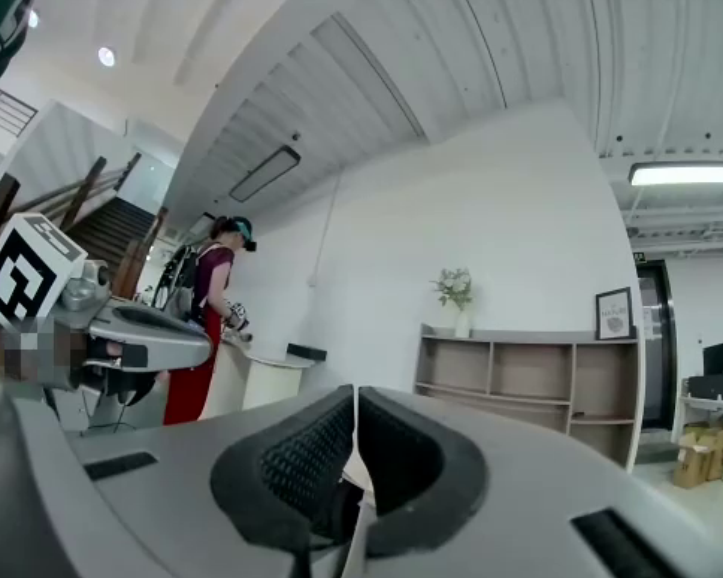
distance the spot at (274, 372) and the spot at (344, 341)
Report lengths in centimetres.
43.0 cm.

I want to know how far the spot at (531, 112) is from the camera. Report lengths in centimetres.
94.3 cm.

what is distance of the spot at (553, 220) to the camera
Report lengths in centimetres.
79.2 cm.

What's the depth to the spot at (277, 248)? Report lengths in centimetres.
211.5 cm.

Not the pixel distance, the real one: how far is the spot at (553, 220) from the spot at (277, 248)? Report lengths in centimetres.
213.9 cm.

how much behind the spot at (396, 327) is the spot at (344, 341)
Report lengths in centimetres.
17.1 cm.

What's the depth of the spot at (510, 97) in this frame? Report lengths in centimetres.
101.1 cm.

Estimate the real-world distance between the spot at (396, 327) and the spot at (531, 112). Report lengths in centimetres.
151.1 cm.

